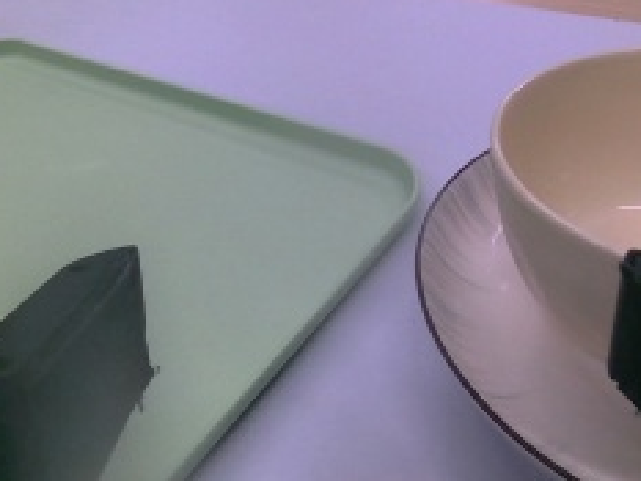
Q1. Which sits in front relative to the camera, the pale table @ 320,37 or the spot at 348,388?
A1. The spot at 348,388 sits closer.

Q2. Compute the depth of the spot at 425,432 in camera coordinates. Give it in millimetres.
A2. I'd say 185 mm.

